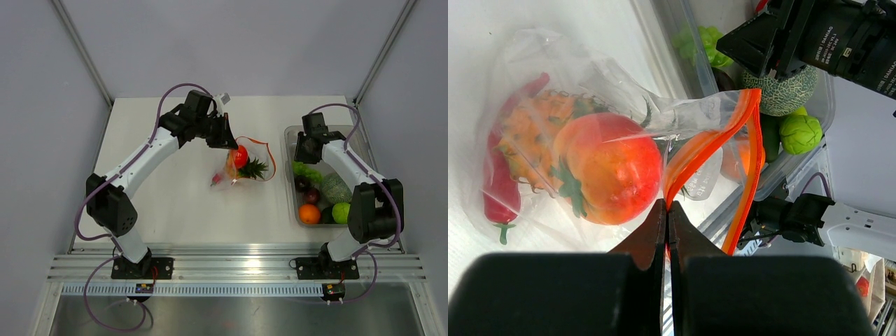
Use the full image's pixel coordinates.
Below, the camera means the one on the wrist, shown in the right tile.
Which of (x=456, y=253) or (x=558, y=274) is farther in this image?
(x=456, y=253)

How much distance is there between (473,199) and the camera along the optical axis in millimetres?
282

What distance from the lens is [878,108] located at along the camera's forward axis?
59.7cm

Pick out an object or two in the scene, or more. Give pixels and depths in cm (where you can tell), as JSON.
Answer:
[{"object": "part-filled bag", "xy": [518, 56], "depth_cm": 28.8}, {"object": "zipper", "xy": [754, 154]}]

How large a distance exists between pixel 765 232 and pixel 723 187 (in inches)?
6.25

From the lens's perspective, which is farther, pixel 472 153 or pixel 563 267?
pixel 472 153

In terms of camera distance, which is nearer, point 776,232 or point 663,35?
point 663,35

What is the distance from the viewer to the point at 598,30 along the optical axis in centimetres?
33.3

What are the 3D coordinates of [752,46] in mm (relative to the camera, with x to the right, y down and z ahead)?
(84, -132, 289)

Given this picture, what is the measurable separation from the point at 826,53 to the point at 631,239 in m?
0.252

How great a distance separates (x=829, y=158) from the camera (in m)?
0.761

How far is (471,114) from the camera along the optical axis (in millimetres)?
271

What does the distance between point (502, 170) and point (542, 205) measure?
63 mm

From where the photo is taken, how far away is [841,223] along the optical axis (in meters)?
0.440

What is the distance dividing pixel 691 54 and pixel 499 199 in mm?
276

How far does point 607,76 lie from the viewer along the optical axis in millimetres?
350

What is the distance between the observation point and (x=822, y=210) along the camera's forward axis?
47.1 cm

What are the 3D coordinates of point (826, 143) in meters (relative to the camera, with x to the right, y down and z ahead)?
(0.419, -0.073, 0.740)
